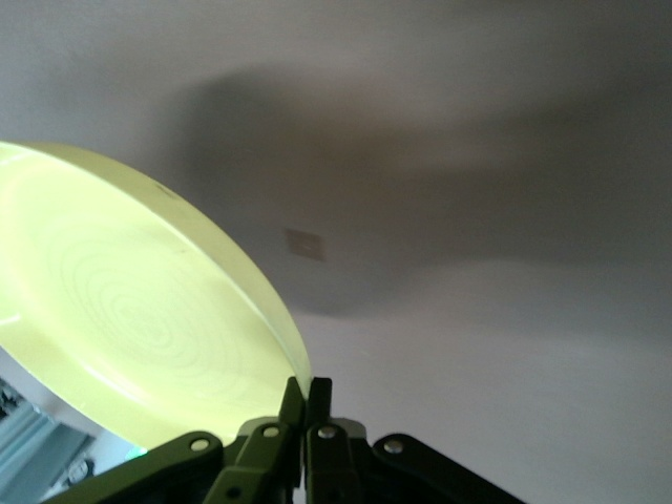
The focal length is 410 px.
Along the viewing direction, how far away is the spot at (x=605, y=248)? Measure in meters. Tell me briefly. In camera coordinates, the spot at (x=605, y=248) has a depth of 0.198 m.
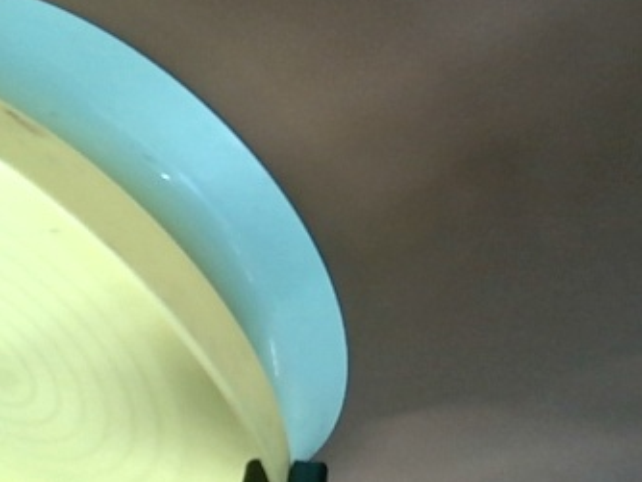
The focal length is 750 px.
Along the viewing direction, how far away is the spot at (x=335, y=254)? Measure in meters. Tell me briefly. In camera coordinates, the spot at (x=335, y=254) has a depth of 0.171 m.
